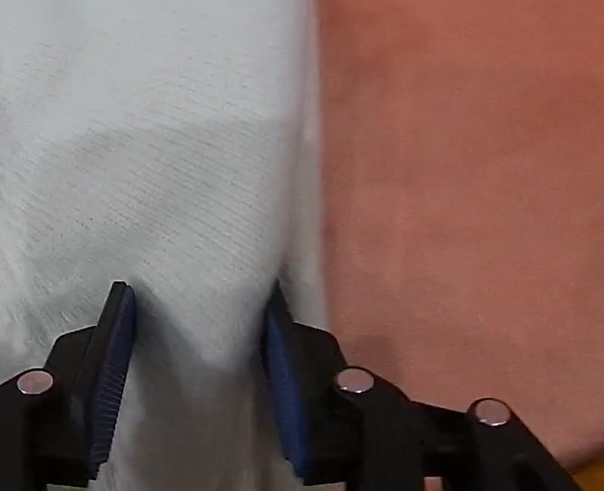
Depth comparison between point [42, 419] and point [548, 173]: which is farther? As for point [42, 419] and point [548, 173], the farther away is point [548, 173].
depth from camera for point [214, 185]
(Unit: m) The camera is separated from point [214, 185] by 0.117 m.
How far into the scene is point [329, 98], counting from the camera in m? The camera's distance to point [329, 98] comes out to 0.171 m.
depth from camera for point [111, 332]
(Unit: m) In camera coordinates, point [111, 332] has a depth of 0.093 m.
